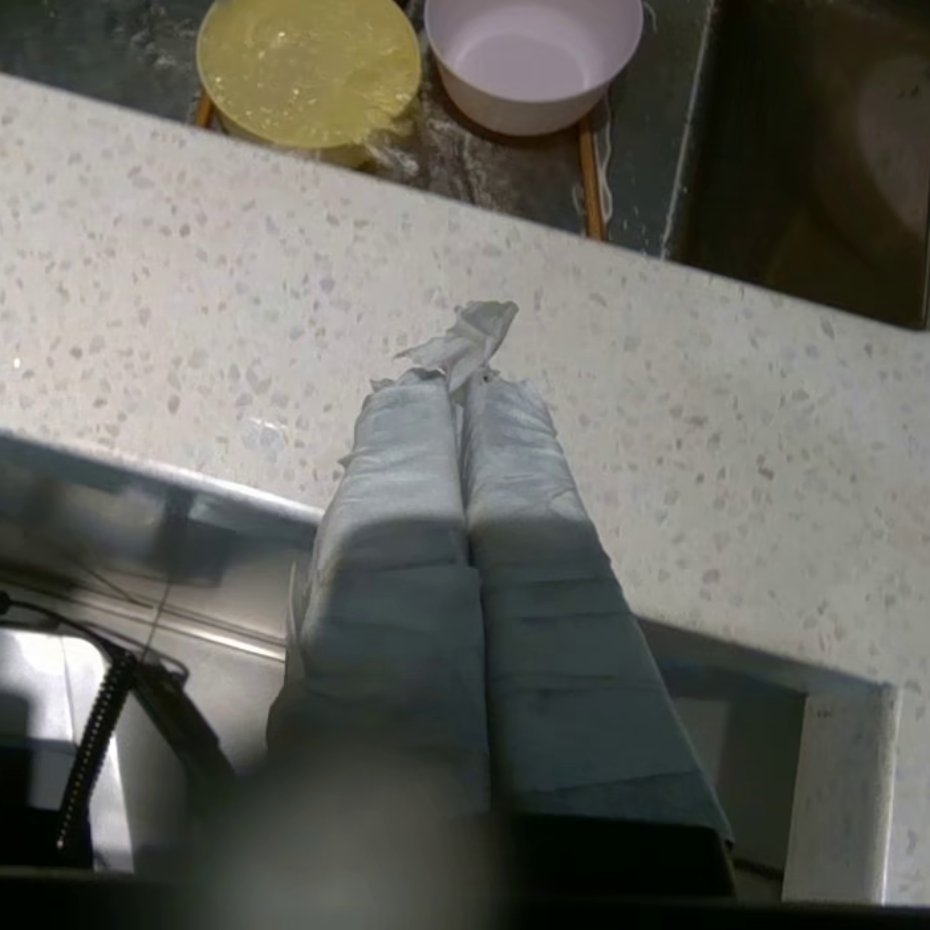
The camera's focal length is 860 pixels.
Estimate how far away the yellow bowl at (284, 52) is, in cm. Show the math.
Real size ≈ 12.3 cm
Endpoints: (199, 31), (417, 86)
Size in pixels = √((417 - 199)² + (86 - 31)²) = 225 px
Depth = focal length × real size / size in pixels = 860 × 12.3 / 225 = 47.0 cm
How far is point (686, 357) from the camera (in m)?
0.23
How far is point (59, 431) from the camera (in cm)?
21.5
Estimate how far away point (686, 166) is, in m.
0.49
